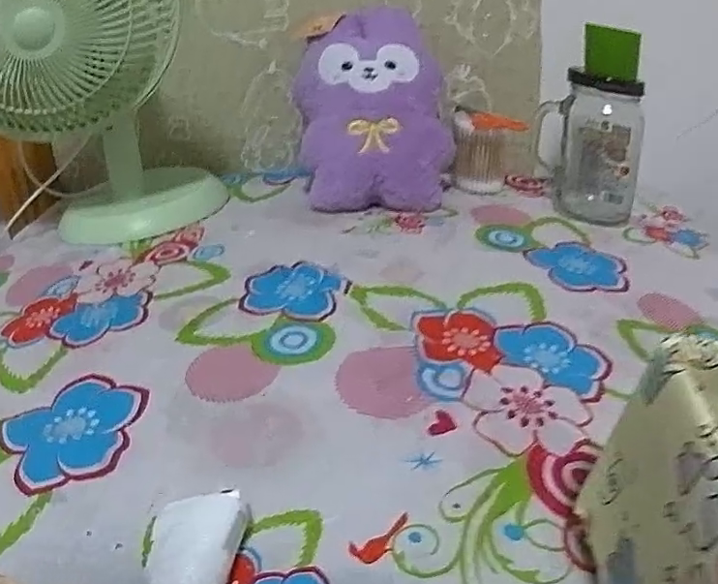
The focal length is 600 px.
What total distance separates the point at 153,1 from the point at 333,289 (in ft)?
0.85

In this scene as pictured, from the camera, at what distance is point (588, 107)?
0.49 meters

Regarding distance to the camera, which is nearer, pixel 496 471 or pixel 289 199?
pixel 496 471

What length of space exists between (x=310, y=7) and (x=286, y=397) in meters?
0.46

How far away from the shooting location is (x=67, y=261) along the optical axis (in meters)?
0.48

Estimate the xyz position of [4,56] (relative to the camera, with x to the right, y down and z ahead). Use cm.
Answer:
(-25.9, -20.0, 37.8)

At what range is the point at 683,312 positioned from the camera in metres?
0.39

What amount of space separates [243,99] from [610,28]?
0.38 m

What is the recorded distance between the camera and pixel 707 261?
47.6 cm

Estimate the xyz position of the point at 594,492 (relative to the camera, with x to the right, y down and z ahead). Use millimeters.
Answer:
(90, 71, 203)

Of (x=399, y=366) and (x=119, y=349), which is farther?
(x=119, y=349)

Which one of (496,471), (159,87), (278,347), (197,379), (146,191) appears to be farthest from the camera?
(159,87)

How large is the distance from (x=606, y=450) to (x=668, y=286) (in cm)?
28.4

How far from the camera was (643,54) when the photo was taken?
0.58 meters

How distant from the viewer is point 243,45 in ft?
1.97

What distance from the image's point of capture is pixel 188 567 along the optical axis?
19.0 cm

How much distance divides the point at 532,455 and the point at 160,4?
15.64 inches

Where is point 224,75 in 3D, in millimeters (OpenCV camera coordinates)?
(-138, -245, 617)

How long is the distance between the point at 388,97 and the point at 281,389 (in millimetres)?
316

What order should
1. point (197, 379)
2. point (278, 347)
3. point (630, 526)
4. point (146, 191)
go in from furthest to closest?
1. point (146, 191)
2. point (278, 347)
3. point (197, 379)
4. point (630, 526)

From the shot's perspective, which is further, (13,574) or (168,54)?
(168,54)

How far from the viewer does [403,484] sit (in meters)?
0.25

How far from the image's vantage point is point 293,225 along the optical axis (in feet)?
1.69
